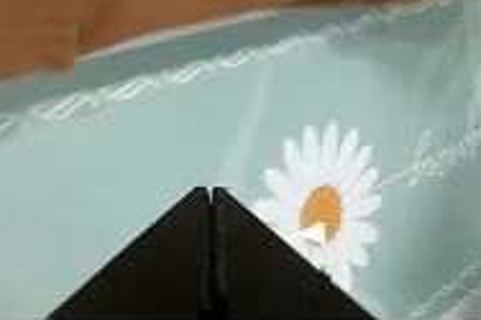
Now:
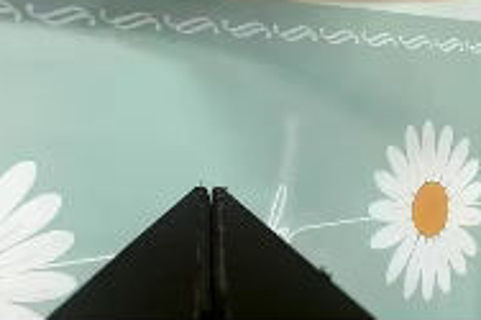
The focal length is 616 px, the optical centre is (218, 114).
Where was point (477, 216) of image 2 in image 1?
[374, 202]
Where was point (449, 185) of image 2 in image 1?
[339, 184]
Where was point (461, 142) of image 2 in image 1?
[349, 134]
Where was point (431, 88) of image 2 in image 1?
[305, 89]
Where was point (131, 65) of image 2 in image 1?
out of view
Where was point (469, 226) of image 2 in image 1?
[367, 215]
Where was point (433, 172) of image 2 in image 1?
[320, 178]
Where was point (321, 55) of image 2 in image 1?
[165, 101]
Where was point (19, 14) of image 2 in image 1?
out of view
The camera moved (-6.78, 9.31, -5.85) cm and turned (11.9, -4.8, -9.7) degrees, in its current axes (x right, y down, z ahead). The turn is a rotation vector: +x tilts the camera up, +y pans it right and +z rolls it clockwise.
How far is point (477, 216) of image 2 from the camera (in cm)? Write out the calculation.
In image 1: (374, 202)
Lens distortion: small
Corrected for the turn = (374, 202) rotated by (-11.9, 4.8, 9.7) degrees = (411, 375)
Parallax in y = 375 − 216 = 159 px
Pixels from centre = 375 − 114 = 261 px
Depth = (focal length × move down − pixels from centre × move ahead) ÷ parallax = (616 × 9.31 − 261 × (-5.85)) ÷ 159 = (5734.96 − (-1526.85)) ÷ 159 = 7261.81 ÷ 159 = 45.7 cm
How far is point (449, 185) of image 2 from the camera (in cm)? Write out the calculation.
In image 1: (339, 184)
Lens distortion: small
Corrected for the turn = (339, 184) rotated by (-11.9, 4.8, 9.7) degrees = (375, 347)
Parallax in y = 347 − 185 = 162 px
Pixels from centre = 347 − 114 = 233 px
Depth = (focal length × move down − pixels from centre × move ahead) ÷ parallax = (616 × 9.31 − 233 × (-5.85)) ÷ 162 = (5734.96 − (-1363.05)) ÷ 162 = 7098.01 ÷ 162 = 43.8 cm
